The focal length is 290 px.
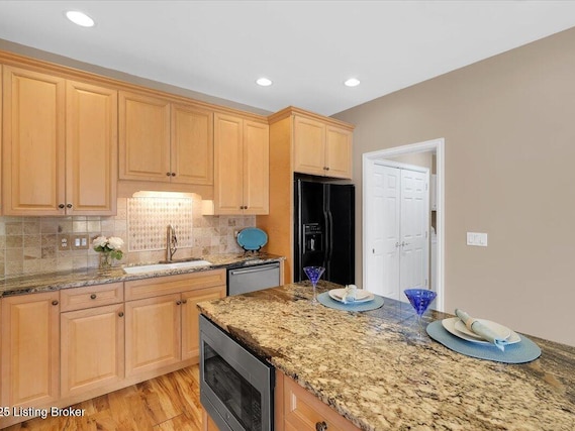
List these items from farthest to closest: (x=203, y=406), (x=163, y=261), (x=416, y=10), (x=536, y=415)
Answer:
(x=163, y=261), (x=416, y=10), (x=203, y=406), (x=536, y=415)

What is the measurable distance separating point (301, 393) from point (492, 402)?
519 millimetres

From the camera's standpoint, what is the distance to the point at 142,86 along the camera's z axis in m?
2.51

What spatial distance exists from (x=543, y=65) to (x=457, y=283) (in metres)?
1.78

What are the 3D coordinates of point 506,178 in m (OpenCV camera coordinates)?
(1.72, -0.29, 2.22)

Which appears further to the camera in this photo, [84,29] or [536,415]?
[84,29]

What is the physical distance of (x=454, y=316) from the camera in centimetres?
127

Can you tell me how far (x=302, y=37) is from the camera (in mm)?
2080

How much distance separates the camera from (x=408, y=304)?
149 centimetres

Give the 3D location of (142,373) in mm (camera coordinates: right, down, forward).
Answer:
(-1123, 1237, 2282)

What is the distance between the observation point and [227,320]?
1278 mm

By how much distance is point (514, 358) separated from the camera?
0.93 metres

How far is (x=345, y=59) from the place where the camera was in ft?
7.73

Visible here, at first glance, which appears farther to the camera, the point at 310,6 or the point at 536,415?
the point at 310,6

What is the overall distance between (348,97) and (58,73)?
255 centimetres

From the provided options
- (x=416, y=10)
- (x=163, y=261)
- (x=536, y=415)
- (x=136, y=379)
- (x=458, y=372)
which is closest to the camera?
(x=536, y=415)

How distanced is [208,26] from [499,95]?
7.41ft

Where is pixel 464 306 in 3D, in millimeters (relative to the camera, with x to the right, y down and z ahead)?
(1529, 785, 2451)

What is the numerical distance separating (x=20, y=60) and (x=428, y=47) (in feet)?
9.47

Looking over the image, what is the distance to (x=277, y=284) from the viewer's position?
9.71 feet

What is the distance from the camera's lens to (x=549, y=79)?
2016 mm

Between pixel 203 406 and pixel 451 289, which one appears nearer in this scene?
pixel 203 406

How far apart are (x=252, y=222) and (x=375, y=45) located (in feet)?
7.14
